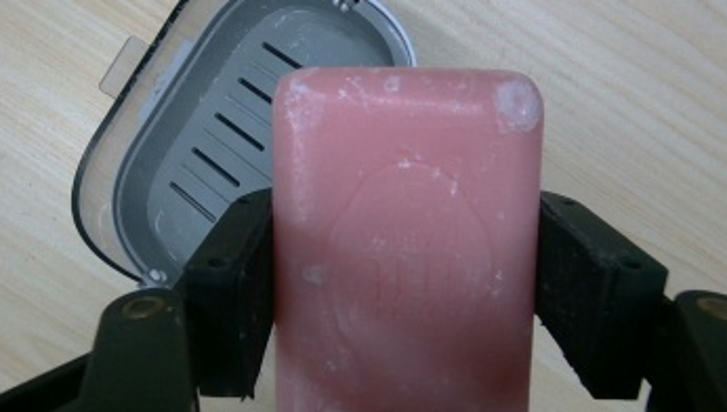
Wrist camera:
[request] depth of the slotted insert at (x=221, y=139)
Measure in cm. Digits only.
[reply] 17.8
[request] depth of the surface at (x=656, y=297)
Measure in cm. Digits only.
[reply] 7.0
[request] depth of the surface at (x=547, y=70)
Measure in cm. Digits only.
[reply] 20.1
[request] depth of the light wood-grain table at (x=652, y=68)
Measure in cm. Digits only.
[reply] 20.0
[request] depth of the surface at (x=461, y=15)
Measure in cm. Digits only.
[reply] 19.9
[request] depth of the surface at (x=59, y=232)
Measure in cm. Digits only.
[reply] 21.1
